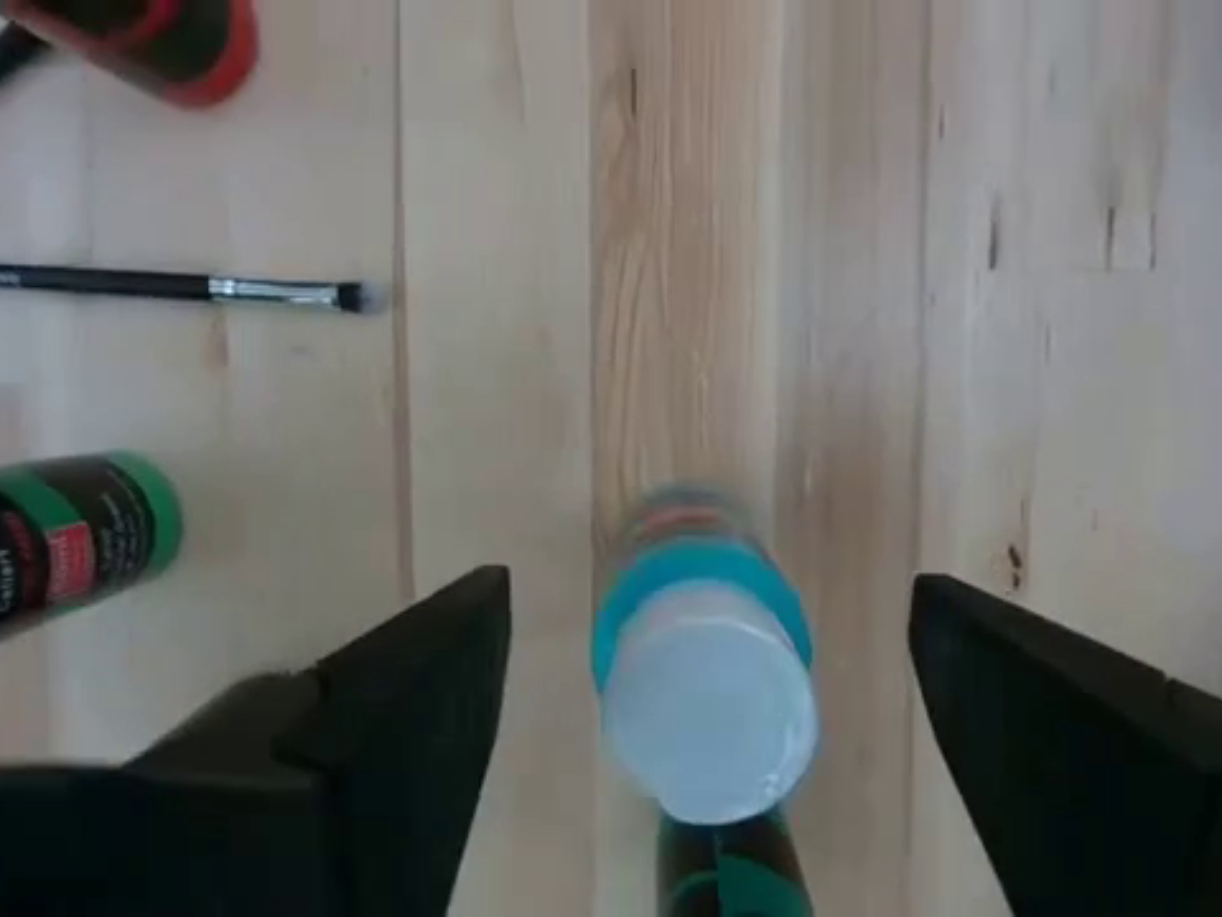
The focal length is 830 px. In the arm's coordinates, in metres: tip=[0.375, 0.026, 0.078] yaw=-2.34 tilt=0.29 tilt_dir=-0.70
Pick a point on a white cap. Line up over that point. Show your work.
White cap: pixel (698, 676)
Where the gripper would land: (716, 602)
Gap right in the picture: about -0.003 m
Gap up in the picture: about -0.010 m
Picture right, in the arm's axes = (cos(yaw), sin(yaw)) = (cos(-2.34), sin(-2.34)) = (-0.696, -0.718)
Picture up, in the arm's axes = (-sin(yaw), cos(yaw)) = (0.718, -0.696)
Move = gap right * picture right + gap up * picture up = -0.003 * (-0.696, -0.718) + (-0.010) * (0.718, -0.696) = (-0.005, 0.009) m
New position = tip + move = (0.375, 0.026) + (-0.005, 0.009) = (0.370, 0.035) m
Distance to move = sqrt((-0.005)^2 + 0.009^2) = 0.010 m
Lined up to begin with (within 0.02 m)? 0.010 < 0.02, so yes
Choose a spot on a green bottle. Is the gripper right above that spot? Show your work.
Green bottle: pixel (1, 561)
Where the gripper would land: (716, 602)
Gap right in the picture: about -0.125 m
Gap up in the picture: about -0.003 m
Picture right, in the arm's axes = (cos(yaw), sin(yaw)) = (cos(-2.34), sin(-2.34)) = (-0.696, -0.718)
Picture up, in the arm's axes = (-sin(yaw), cos(yaw)) = (0.718, -0.696)
Move = gap right * picture right + gap up * picture up = -0.125 * (-0.696, -0.718) + (-0.003) * (0.718, -0.696) = (0.085, 0.092) m
New position = tip + move = (0.375, 0.026) + (0.085, 0.092) = (0.460, 0.118) m
Distance to move = sqrt(0.085^2 + 0.092^2) = 0.125 m
Lined up (within 0.02 m)? 0.125 >= 0.02, so no
